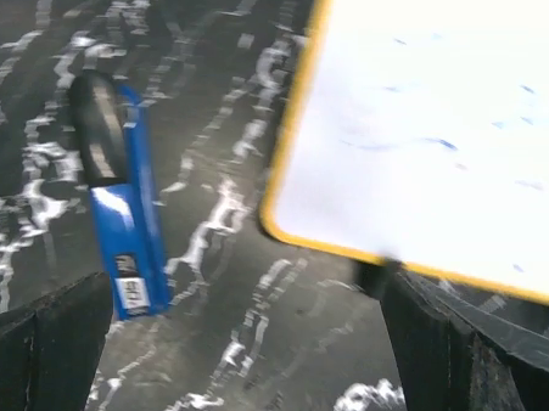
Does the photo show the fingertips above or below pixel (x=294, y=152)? below
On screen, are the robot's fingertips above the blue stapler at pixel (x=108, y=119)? no
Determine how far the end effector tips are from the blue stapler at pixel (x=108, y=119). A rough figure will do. 16 centimeters
